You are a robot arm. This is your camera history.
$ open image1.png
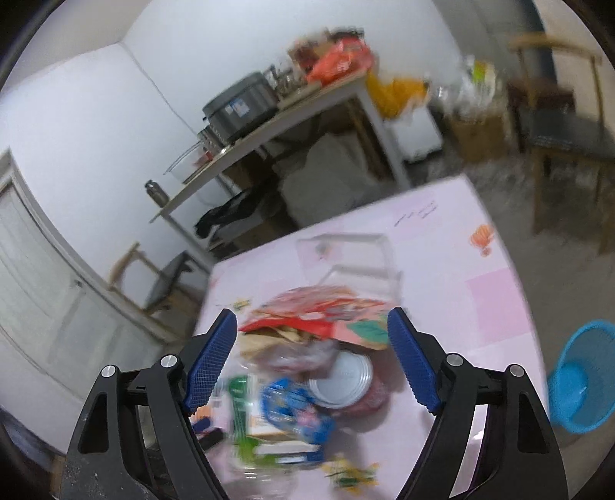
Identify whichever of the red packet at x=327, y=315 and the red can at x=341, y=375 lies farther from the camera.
The red packet is farther.
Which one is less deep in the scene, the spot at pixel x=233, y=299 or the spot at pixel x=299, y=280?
The spot at pixel x=299, y=280 is in front.
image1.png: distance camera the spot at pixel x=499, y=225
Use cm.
Its depth is about 74.3 cm.
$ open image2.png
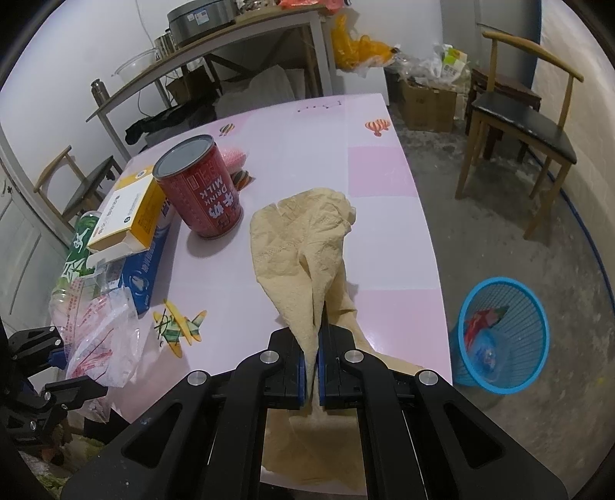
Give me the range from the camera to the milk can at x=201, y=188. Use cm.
17.3 cm or so.
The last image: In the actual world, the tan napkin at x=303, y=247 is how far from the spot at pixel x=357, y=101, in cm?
~38.4 cm
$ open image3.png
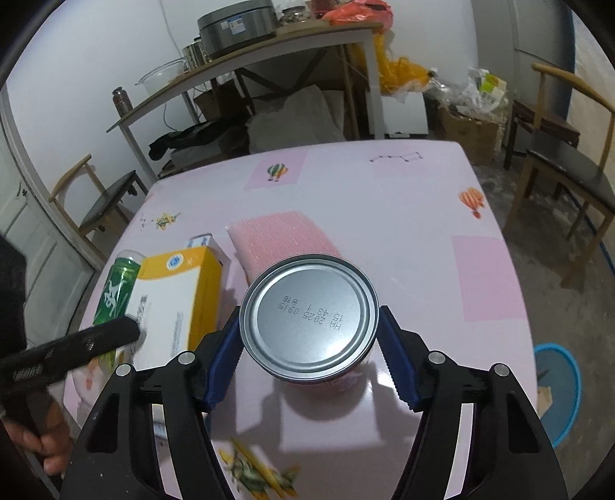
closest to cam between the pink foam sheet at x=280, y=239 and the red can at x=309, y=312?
The red can is closest.
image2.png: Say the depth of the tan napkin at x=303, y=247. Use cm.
It's 10.4 cm away.
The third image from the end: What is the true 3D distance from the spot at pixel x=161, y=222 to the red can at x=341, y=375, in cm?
The distance is about 184.5 cm.
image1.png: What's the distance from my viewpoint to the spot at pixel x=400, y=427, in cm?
That's 18.8 cm.
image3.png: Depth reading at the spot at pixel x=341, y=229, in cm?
The depth is 25.8 cm.
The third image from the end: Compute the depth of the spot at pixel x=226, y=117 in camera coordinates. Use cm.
Somewhere near 70.4 cm.
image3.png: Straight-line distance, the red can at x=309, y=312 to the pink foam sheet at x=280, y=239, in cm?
Roughly 11.9 cm in a straight line.
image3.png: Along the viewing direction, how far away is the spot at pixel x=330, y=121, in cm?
Somewhere near 110.9 cm.
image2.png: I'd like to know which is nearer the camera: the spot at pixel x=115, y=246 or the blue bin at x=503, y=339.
The spot at pixel x=115, y=246 is in front.
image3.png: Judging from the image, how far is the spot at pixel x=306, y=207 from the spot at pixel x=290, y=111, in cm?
Estimated: 101.1 cm.
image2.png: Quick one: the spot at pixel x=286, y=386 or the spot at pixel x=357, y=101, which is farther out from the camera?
The more distant is the spot at pixel x=357, y=101.
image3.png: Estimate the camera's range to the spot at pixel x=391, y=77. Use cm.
It's about 108.5 cm away.
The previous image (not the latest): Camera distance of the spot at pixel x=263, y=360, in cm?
I'd say 7.4 cm.
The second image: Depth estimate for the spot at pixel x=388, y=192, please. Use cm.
Looks like 22.3 cm.
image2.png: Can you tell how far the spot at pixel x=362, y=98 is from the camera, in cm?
It's 37.1 cm away.
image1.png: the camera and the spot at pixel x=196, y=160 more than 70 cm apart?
yes
